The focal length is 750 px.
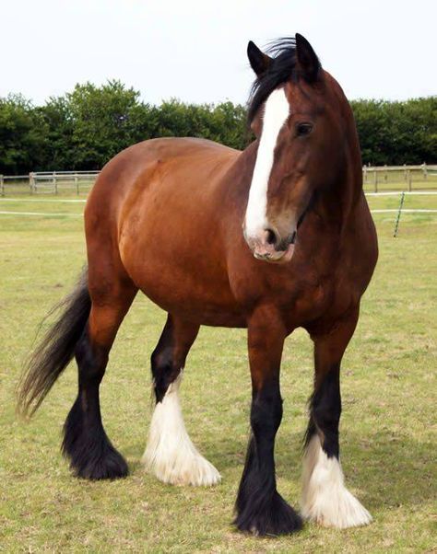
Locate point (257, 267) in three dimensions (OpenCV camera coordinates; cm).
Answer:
(18, -4, 349)

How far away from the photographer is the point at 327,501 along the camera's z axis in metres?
3.79

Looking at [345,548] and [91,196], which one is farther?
[91,196]

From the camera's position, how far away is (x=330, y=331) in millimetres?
3781

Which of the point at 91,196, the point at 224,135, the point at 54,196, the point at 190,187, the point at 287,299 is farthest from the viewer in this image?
the point at 224,135

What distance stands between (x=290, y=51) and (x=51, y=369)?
273 cm

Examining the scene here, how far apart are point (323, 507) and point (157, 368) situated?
154 cm

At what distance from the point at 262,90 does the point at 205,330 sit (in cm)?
581

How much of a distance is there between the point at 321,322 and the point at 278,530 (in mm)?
1023

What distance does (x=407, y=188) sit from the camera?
34625 mm

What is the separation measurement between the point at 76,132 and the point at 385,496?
4962cm

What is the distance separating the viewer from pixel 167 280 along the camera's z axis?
4.23 meters

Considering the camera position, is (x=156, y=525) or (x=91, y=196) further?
(x=91, y=196)

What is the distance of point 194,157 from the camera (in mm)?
4578

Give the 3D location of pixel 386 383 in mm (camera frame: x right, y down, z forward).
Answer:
(1430, 905, 6410)

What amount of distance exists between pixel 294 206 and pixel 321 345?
1.00 m

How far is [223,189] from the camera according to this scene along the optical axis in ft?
12.7

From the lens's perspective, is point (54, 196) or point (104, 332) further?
point (54, 196)

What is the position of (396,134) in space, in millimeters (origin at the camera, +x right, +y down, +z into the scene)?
(13570, -10835, 57375)

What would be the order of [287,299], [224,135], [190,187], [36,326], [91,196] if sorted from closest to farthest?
[287,299]
[190,187]
[91,196]
[36,326]
[224,135]

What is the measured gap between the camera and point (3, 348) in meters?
7.93

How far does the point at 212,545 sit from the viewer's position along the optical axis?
11.6 ft

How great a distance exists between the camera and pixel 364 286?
3785 millimetres
